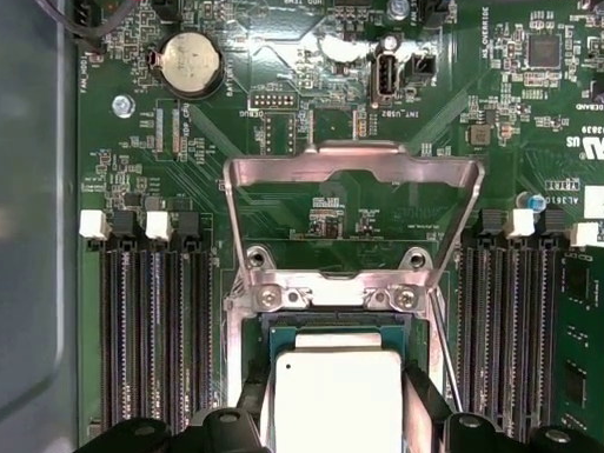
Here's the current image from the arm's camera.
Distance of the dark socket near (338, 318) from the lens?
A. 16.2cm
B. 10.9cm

A

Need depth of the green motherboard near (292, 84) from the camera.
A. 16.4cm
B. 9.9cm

A

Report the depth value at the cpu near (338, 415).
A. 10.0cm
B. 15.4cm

B

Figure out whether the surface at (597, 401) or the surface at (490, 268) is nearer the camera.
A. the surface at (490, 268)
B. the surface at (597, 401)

B

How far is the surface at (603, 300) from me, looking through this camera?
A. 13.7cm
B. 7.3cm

A

